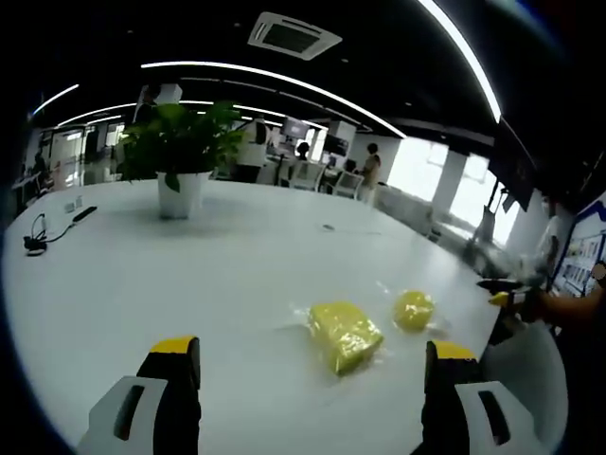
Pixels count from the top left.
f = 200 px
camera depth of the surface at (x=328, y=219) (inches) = 30
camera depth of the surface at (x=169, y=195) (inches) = 16
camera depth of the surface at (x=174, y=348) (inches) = 3
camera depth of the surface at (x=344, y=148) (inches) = 144
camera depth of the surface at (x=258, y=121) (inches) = 86
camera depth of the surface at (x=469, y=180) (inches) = 134
